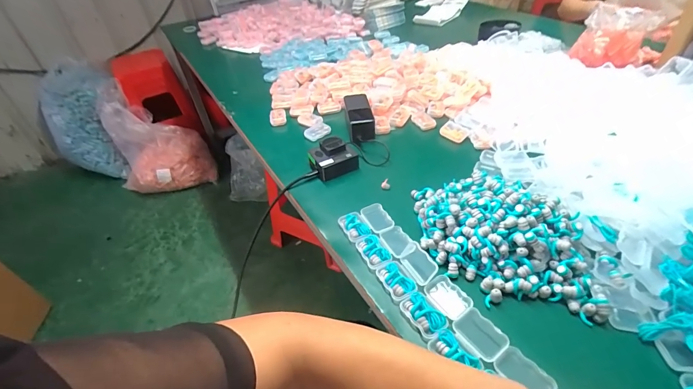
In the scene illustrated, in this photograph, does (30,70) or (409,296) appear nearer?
(409,296)

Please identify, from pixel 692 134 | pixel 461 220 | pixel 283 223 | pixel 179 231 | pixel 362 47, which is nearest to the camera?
pixel 461 220

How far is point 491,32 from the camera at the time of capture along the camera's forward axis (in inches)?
41.74

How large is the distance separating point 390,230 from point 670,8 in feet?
3.98

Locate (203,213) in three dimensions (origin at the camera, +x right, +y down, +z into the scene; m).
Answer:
(-0.736, 0.098, 1.734)

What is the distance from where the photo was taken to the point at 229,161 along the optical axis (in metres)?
2.01

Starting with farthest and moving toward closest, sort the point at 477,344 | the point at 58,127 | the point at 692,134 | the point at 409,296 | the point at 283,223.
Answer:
the point at 58,127
the point at 283,223
the point at 692,134
the point at 409,296
the point at 477,344

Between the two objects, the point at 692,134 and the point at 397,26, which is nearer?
the point at 692,134

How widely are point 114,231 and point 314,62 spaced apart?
1444mm

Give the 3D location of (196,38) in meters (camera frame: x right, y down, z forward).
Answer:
(-0.649, -0.678, 1.462)

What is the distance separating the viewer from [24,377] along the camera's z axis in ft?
0.52

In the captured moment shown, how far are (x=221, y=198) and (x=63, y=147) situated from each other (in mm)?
1072

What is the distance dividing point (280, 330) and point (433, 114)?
2.061 feet

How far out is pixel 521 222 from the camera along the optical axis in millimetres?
431

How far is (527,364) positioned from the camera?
0.36m

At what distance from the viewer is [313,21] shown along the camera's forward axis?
1.31 metres

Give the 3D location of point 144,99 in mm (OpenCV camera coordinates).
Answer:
(-1165, -549, 1948)

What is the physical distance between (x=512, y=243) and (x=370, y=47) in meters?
0.82

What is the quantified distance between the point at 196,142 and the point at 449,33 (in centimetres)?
151.3

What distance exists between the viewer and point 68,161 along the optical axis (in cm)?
216.0

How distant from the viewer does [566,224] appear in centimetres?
44.1

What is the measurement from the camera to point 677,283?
383 millimetres
